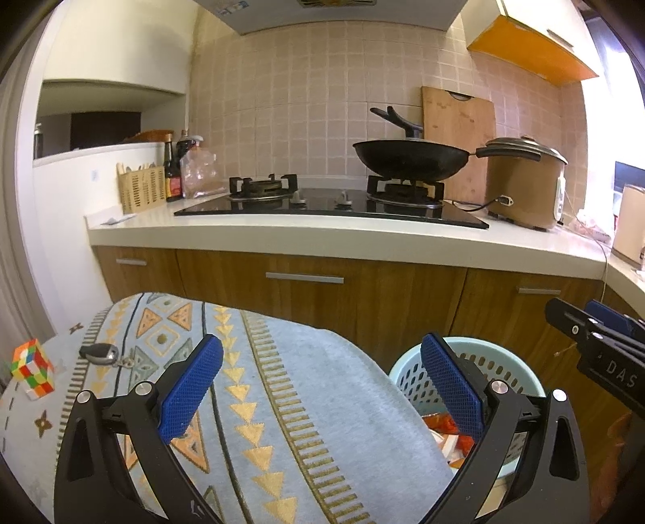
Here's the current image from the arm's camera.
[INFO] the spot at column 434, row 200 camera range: 61.8 centimetres.
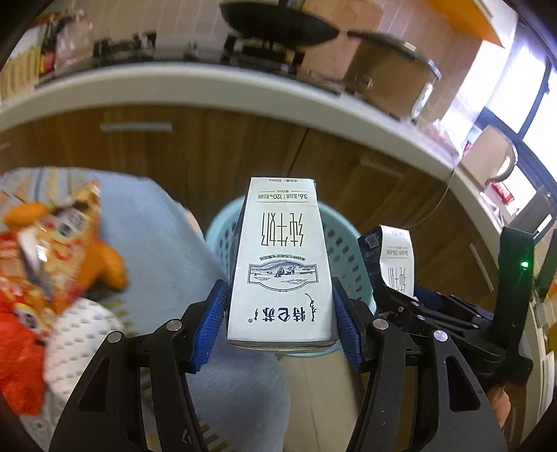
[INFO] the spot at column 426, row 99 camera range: 43.2 centimetres.
